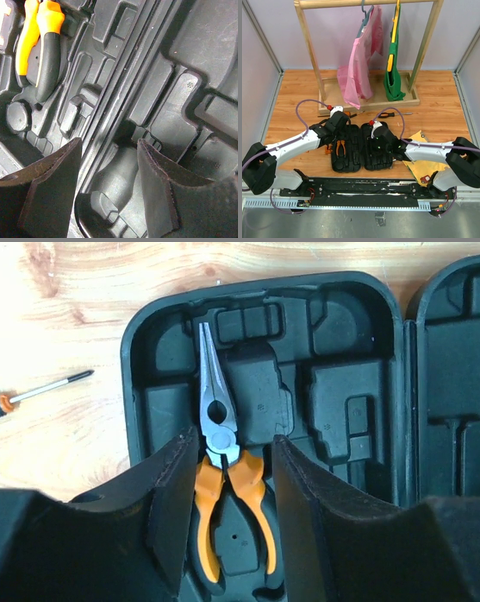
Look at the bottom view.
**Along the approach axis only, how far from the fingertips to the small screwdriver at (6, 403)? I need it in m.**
0.032 m.

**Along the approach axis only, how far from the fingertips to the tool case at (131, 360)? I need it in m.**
0.035 m.

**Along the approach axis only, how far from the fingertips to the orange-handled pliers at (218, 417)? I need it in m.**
0.021 m.

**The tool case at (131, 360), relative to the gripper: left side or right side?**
Left.

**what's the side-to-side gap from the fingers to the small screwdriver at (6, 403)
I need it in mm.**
128 mm left.

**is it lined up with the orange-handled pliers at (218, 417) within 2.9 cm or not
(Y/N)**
Y.

